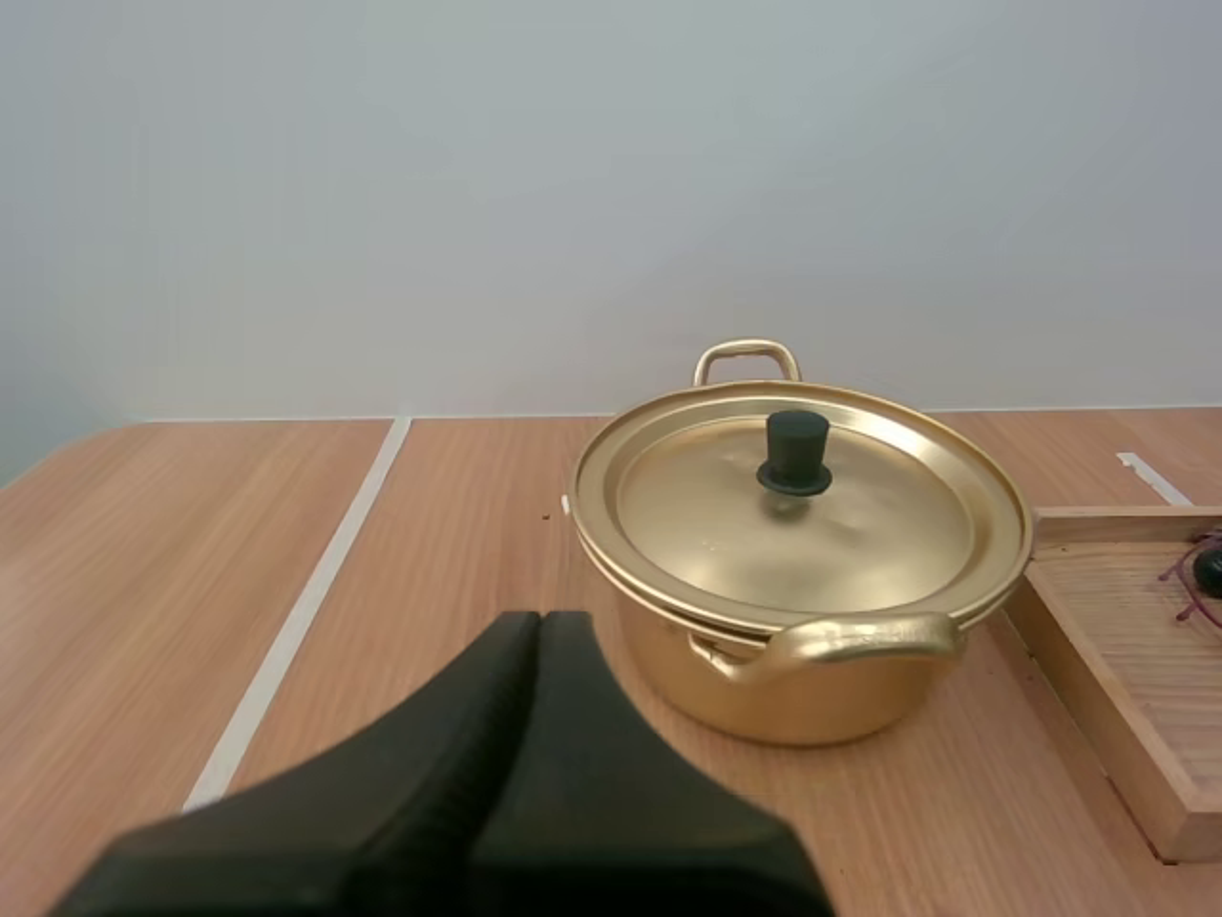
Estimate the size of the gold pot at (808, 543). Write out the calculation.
Physical span ≈ 16.1 cm
Edges: (628, 412), (941, 672)
Span in the image = √((941 - 628)² + (672 - 412)²) = 407 px
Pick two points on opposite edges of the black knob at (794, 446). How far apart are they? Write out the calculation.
Physical span ≈ 3.1 cm
Edges: (794, 411), (794, 495)
Span in the image = 495 - 411 = 84 px
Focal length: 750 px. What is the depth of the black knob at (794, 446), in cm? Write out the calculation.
Depth = focal length · physical span / span in the image = 750 · 3.1 / 84 = 27.7 cm
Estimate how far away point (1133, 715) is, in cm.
24.8
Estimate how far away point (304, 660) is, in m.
0.308
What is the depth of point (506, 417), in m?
0.499
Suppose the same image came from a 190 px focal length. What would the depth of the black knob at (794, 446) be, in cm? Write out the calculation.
Depth = focal length · physical span / span in the image = 190 · 3.1 / 84 = 7.0 cm
